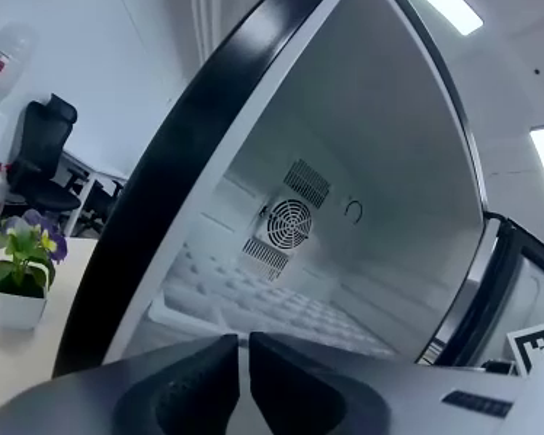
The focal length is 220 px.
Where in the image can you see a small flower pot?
(19, 281)

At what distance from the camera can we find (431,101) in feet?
0.538

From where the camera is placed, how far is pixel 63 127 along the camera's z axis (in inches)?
52.94

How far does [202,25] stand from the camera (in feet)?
6.922

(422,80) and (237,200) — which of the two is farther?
(237,200)

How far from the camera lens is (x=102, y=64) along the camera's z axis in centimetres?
159.7

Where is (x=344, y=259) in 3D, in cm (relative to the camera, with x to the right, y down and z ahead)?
(14.6, 8.4, 43.1)

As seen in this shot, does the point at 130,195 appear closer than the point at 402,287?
Yes

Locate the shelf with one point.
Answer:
(255, 303)

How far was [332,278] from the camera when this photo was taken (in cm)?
42.7

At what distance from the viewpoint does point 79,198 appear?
5.287 feet

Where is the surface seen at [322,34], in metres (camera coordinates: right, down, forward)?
(0.045, -0.151, 0.153)

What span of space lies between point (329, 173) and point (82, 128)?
2.744 m

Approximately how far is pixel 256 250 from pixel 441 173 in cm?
27.7

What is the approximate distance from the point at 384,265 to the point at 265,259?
0.216m

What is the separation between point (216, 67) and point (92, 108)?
2839mm

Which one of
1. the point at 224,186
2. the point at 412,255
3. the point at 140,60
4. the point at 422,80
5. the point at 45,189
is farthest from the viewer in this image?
the point at 140,60

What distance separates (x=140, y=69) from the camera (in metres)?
2.161

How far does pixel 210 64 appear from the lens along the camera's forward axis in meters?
0.068
